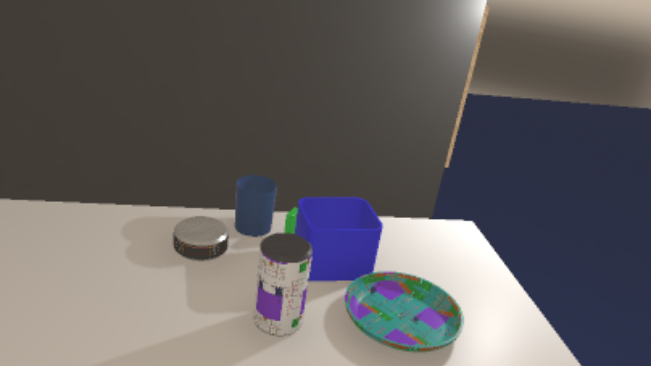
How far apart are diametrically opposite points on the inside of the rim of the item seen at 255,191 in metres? 0.07 metres
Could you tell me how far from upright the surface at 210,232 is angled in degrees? 88°
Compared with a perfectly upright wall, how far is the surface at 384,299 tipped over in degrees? 89°
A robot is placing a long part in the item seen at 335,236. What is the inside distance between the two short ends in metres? 0.11 metres
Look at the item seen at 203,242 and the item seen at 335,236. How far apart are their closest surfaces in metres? 0.10 metres
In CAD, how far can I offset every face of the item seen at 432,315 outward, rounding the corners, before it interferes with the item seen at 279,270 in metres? 0.06 metres
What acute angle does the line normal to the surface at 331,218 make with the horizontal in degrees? 0°
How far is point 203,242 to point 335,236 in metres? 0.20 metres
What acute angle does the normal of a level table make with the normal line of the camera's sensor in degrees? 65°
